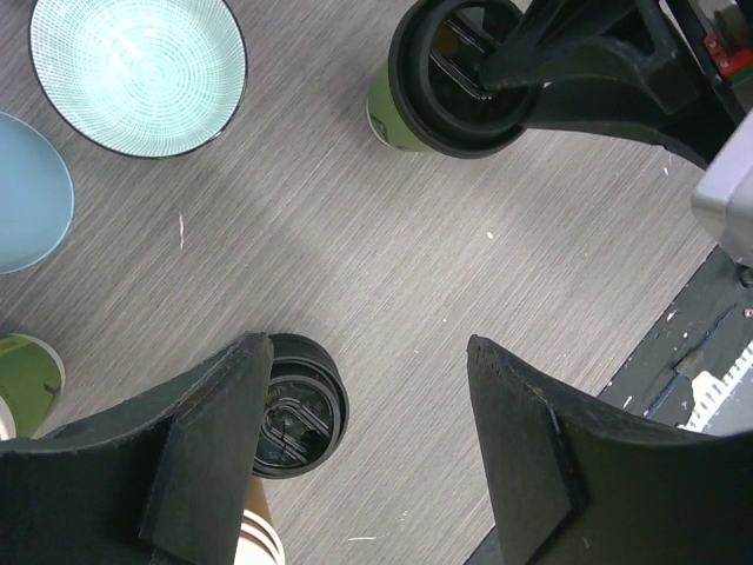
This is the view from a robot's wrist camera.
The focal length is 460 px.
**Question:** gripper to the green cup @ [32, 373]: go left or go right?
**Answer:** For the green cup @ [32, 373], it's left.

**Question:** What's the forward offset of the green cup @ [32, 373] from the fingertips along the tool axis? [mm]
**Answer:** Around 53 mm to go.

